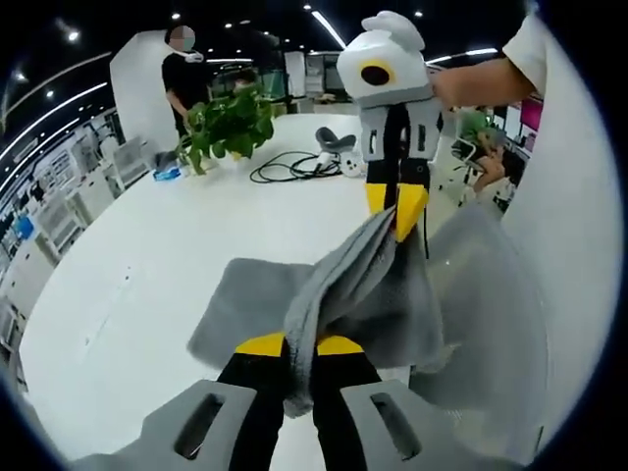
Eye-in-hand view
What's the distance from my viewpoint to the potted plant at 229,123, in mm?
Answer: 545 mm.
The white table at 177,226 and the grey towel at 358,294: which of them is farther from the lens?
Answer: The white table.
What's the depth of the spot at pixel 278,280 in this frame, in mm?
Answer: 351 mm.
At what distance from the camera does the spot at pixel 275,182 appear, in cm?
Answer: 61.8 cm.
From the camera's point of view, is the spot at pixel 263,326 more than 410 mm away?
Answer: Nope.
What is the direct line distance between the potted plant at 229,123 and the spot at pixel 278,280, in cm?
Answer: 51.3 cm.
